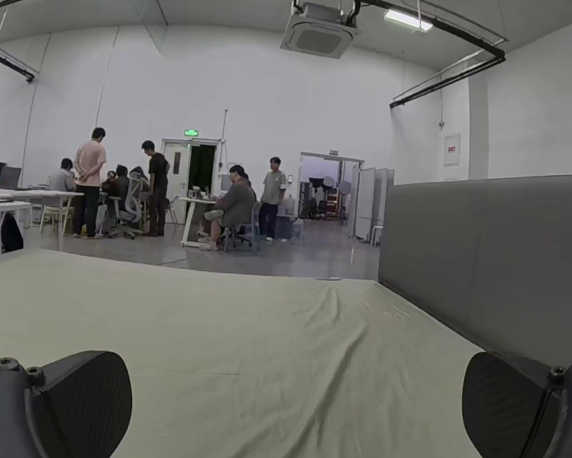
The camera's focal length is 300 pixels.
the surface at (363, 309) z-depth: 1.08 m
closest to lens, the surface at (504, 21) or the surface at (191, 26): the surface at (504, 21)
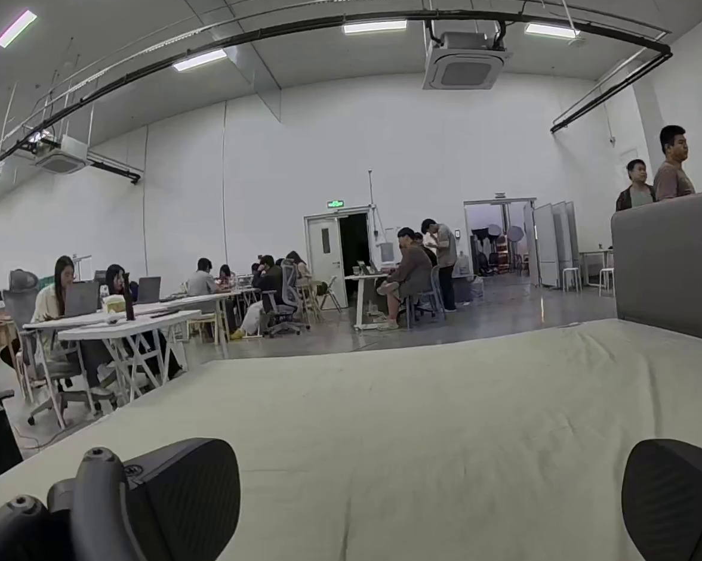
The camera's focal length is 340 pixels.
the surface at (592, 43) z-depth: 4.77 m
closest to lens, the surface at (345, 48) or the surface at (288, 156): the surface at (345, 48)
